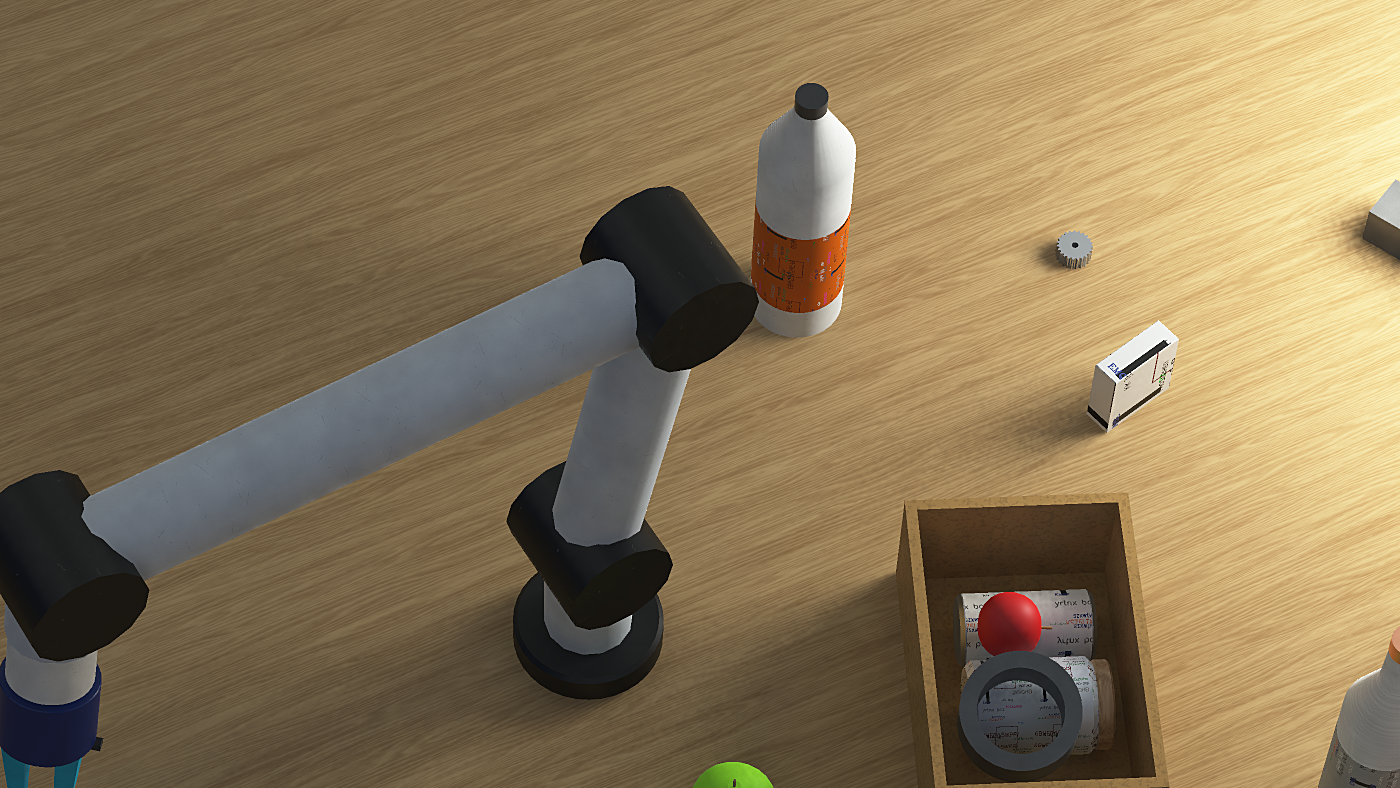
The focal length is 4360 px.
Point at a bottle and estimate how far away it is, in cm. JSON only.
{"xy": [802, 217], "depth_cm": 395.7}
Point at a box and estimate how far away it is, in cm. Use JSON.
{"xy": [1132, 376], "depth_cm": 400.9}
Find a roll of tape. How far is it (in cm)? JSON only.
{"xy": [1027, 672], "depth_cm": 376.6}
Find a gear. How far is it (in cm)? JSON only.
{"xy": [1074, 250], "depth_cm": 416.0}
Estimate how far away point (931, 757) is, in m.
3.724
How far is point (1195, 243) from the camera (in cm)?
418.9
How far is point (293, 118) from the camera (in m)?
4.244
